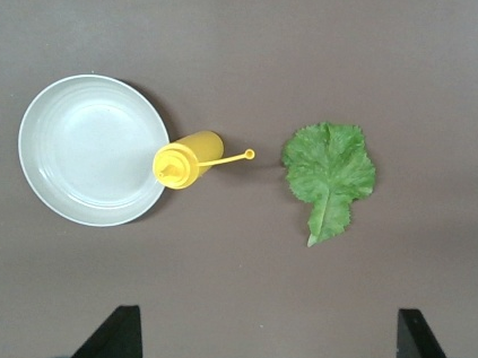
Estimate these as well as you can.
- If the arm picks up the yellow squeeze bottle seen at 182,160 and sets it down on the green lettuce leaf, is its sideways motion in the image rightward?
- yes
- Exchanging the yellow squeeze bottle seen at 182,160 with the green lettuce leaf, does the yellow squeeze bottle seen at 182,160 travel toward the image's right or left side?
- right
